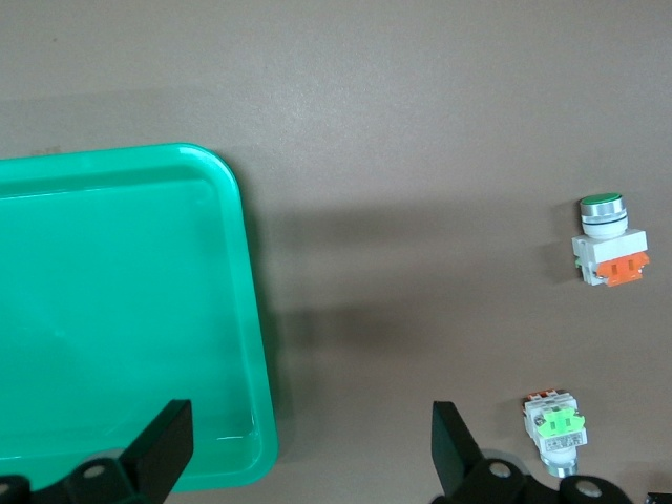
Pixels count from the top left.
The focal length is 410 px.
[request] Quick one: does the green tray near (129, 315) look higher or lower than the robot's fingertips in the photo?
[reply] higher
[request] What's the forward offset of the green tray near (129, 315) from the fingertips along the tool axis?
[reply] 152 mm
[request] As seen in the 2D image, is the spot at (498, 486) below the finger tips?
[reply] yes
